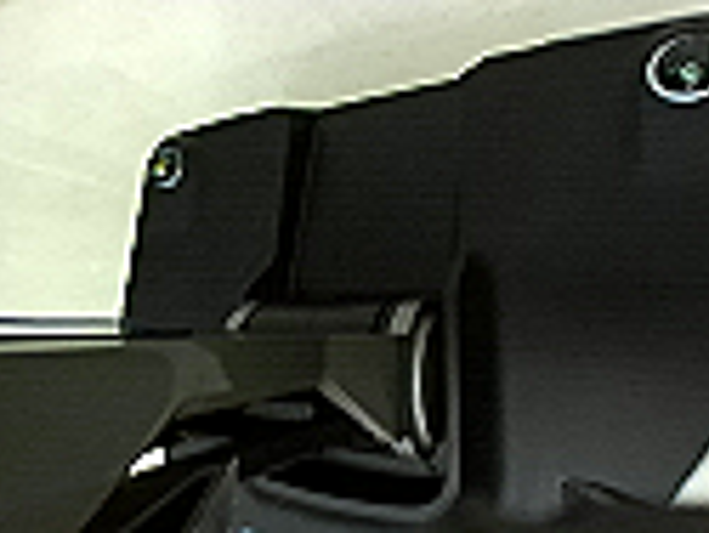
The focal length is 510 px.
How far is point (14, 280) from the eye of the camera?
47.72 inches

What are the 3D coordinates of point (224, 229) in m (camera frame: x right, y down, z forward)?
(-0.148, -0.042, 0.574)

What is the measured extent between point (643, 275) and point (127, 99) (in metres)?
1.063

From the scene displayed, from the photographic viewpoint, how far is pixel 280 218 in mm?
545

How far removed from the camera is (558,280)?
40.8 cm

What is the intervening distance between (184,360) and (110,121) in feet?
3.542

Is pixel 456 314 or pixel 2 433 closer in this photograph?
pixel 2 433

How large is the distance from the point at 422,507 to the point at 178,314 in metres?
0.344

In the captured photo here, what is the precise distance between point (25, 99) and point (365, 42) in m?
0.958

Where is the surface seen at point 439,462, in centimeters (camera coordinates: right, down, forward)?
(6.3, 14.7, 38.9)

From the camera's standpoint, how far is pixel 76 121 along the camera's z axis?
1.164 meters

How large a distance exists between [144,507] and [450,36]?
2.553ft

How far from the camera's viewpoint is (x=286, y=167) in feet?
1.838

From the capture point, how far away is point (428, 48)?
81.0 cm

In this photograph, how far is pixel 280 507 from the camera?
425 mm

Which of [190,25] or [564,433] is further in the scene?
[190,25]

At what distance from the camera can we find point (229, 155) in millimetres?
597

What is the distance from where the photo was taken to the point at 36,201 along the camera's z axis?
120.0 cm

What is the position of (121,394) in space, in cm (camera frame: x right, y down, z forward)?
(-8.4, 4.6, 18.0)

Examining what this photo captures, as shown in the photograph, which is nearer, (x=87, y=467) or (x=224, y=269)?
(x=87, y=467)

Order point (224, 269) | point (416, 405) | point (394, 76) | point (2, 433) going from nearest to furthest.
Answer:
point (2, 433) → point (416, 405) → point (224, 269) → point (394, 76)

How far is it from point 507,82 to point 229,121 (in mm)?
324

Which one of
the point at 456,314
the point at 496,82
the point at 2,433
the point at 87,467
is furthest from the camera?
the point at 496,82
